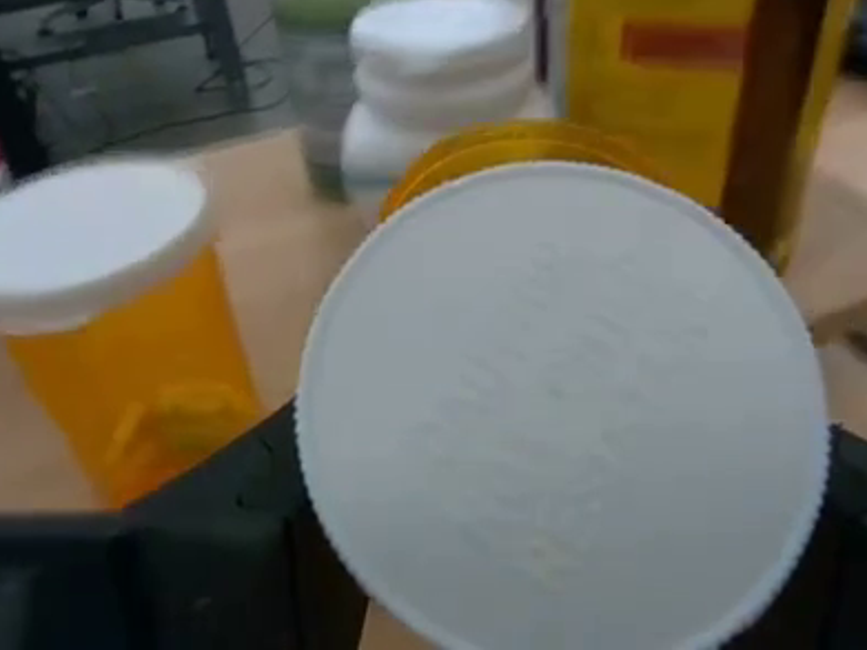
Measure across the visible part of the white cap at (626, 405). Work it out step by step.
Actual size ~ 4.4 cm
Edges: (296, 405), (825, 405)
Size in the image = 825 - 296 = 529 px
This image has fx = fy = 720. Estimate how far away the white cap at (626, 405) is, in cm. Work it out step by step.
Depth = focal length * actual size / size in the image = 720 * 4.4 / 529 = 6.0 cm
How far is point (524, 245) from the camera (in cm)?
6.5
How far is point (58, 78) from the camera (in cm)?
262.8
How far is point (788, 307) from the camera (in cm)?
6.2
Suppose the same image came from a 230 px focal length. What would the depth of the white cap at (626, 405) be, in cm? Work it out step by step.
Depth = focal length * actual size / size in the image = 230 * 4.4 / 529 = 1.9 cm
